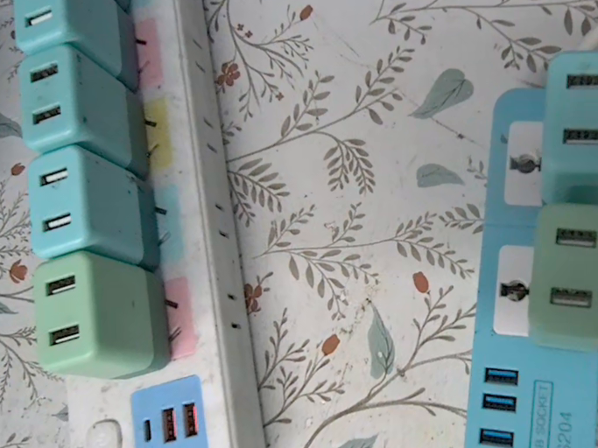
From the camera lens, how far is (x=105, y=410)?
277 mm

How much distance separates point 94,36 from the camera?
0.292 metres

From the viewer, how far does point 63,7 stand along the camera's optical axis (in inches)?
11.08

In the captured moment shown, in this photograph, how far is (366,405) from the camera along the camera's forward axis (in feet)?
0.857

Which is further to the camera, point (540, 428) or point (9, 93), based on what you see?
point (9, 93)

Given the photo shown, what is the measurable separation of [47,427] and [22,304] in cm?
6.4

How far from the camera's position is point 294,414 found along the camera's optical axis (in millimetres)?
274

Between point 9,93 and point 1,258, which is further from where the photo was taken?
point 9,93

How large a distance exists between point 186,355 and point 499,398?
0.136 m

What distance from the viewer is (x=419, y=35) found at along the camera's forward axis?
300 mm

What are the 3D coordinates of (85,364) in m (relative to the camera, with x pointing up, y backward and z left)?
(-0.050, -0.238, 0.076)

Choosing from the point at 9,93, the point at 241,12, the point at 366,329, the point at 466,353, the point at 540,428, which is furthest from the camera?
the point at 9,93

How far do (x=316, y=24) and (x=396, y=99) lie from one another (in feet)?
0.202

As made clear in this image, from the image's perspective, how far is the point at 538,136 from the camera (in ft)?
0.758

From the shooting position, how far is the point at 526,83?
0.271 m

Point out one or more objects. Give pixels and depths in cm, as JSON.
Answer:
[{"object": "long white plastic power strip", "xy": [209, 144], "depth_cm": 30.9}, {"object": "flat cyan USB socket strip", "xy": [564, 435], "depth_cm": 19.7}]

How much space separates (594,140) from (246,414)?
18.0cm

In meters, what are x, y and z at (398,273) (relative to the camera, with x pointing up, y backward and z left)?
(-0.022, -0.272, -0.048)
